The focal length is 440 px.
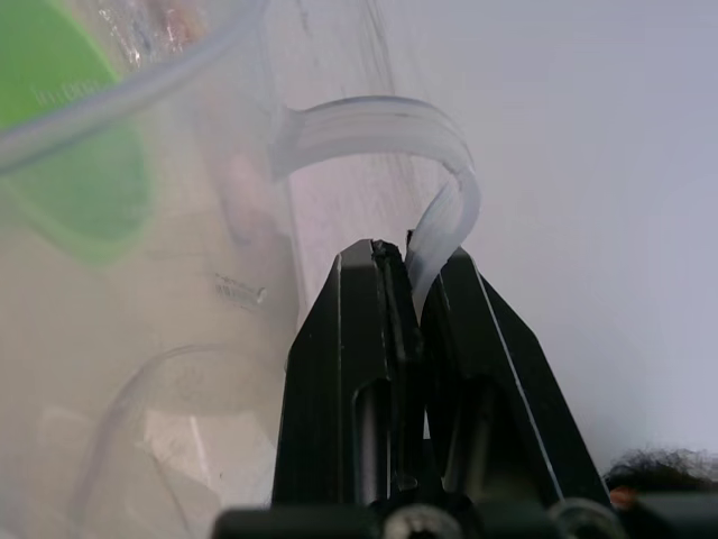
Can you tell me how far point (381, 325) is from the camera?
0.210 feet

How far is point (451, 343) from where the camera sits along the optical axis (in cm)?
6.2

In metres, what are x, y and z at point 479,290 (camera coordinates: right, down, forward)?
(0.018, 0.004, 0.068)

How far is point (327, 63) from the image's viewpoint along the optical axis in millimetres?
404

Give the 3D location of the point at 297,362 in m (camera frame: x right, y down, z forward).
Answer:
(-0.009, 0.013, 0.062)

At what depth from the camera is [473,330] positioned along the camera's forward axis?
6.3 centimetres

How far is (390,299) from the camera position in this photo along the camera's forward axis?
68 millimetres

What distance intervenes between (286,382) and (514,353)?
1.28 inches

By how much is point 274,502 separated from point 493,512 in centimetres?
2.8

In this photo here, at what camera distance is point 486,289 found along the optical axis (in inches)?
2.72

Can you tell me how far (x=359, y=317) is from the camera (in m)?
0.064

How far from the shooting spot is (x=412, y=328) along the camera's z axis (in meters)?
0.066

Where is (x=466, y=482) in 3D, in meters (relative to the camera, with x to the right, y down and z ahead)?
(0.016, 0.032, 0.065)

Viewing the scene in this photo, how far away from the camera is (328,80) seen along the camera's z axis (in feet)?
1.343
